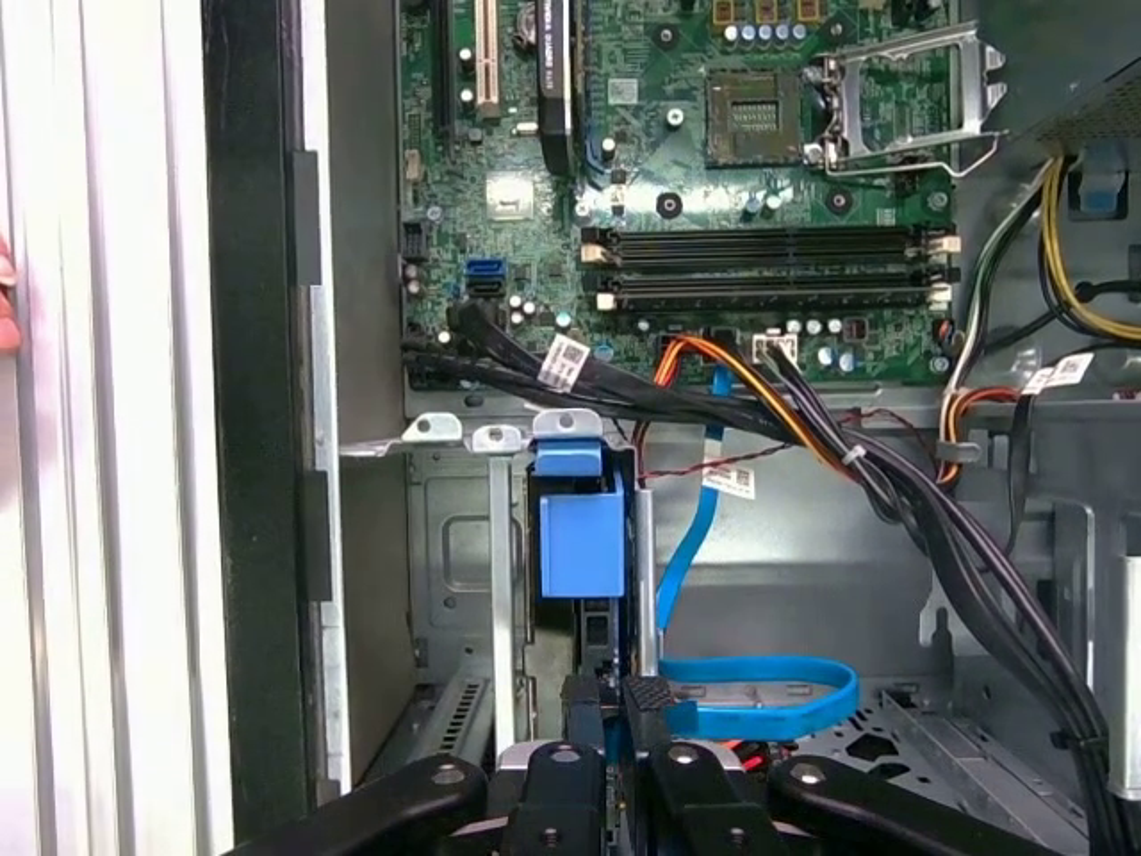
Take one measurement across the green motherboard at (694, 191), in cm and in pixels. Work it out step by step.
Actual size ≈ 24.6 cm
Opposite edges: (402, 191), (952, 191)
Size in pixels = 952 - 402 = 550 px
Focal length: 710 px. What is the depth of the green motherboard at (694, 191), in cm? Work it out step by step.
Depth = focal length × actual size / size in pixels = 710 × 24.6 / 550 = 31.8 cm
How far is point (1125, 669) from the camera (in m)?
0.17
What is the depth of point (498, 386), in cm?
26.7
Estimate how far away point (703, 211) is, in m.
0.32
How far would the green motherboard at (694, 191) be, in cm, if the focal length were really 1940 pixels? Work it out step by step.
Depth = focal length × actual size / size in pixels = 1940 × 24.6 / 550 = 86.8 cm
